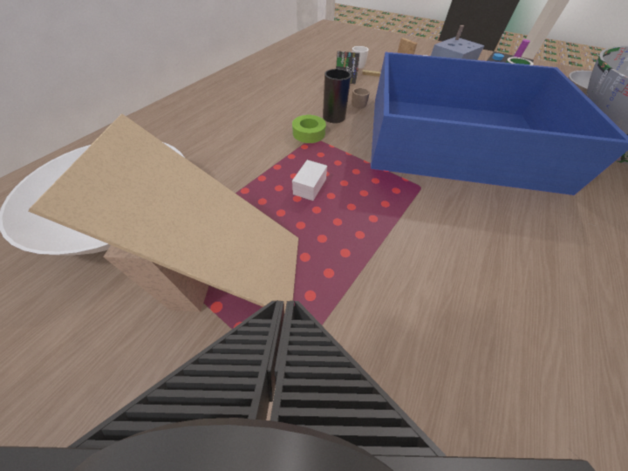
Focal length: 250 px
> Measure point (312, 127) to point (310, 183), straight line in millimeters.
174 millimetres
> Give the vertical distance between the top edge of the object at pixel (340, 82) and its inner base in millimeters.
72 millimetres
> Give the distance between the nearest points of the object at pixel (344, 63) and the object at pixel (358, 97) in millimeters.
80 millimetres
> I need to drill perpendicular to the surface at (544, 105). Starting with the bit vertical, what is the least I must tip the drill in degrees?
90 degrees
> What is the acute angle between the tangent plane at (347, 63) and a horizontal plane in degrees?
90 degrees
